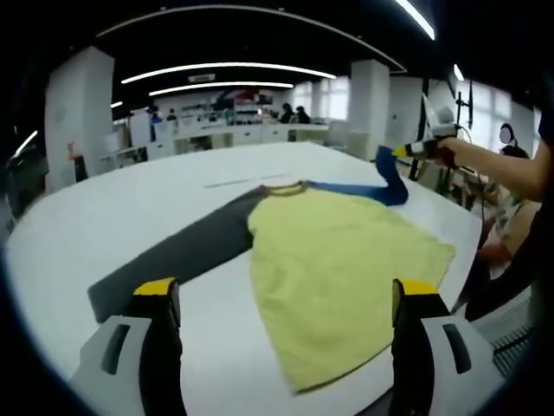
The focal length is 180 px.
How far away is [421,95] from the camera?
3.009 m

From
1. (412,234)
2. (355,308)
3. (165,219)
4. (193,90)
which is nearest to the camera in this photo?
(355,308)

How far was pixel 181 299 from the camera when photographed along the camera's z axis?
0.184 meters

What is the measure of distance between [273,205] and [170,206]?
10.24 inches

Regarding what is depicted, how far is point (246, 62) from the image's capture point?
151.32 inches

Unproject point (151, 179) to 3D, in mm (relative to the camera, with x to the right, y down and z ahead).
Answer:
(-512, -93, 566)

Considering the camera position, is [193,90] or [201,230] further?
[193,90]

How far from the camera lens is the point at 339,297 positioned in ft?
0.653

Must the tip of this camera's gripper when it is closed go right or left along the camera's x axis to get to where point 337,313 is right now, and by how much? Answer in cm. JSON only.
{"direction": "right", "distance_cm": 6.3}

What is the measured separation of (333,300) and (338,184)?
0.397 m

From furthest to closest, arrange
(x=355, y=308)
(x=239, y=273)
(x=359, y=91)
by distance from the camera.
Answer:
(x=359, y=91), (x=239, y=273), (x=355, y=308)

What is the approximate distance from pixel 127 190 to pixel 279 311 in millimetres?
659

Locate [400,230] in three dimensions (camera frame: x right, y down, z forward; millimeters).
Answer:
(233, 54, 315)

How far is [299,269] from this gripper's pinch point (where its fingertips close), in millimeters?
127

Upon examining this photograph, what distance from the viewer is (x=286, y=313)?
182 millimetres

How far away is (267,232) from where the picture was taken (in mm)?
307

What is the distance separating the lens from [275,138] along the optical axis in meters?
2.470

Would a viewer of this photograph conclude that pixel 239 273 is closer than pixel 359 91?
Yes

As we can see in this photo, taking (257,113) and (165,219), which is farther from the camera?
(257,113)

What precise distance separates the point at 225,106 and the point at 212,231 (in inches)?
247.48

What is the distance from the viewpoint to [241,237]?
300 millimetres

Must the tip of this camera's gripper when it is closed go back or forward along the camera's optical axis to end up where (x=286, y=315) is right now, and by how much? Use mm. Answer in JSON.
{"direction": "forward", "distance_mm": 55}

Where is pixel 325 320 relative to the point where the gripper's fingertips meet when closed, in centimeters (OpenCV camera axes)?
(4.8, 7.8, 4.8)

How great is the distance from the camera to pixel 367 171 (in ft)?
2.235

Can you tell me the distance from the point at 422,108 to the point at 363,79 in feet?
12.968

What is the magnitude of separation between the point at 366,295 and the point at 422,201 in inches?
16.83

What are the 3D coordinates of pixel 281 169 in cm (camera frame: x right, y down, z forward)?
(-1.0, -12.4, 64.7)
